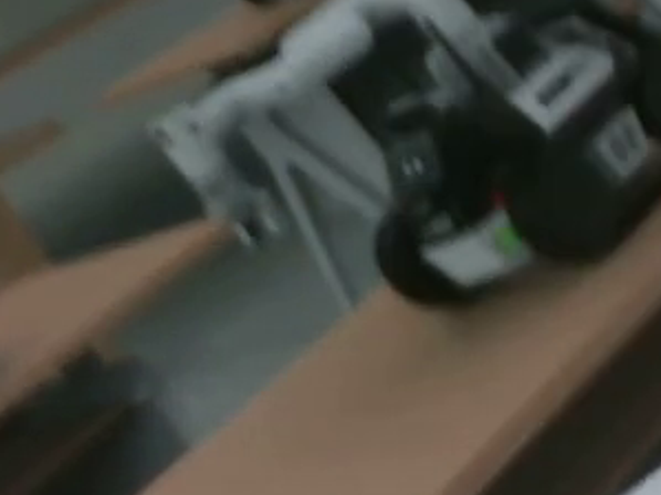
What's the 3D distance the surface at [370, 418] to the surface at [600, 396]? No need to be exact. -> 3cm
The surface at [193, 144] — depth? No need to be exact. -> 21cm
Range to the surface at [58, 367]? No need to be exact. -> 19cm
Distance of the surface at [341, 107] from camera < 30cm? -> Yes
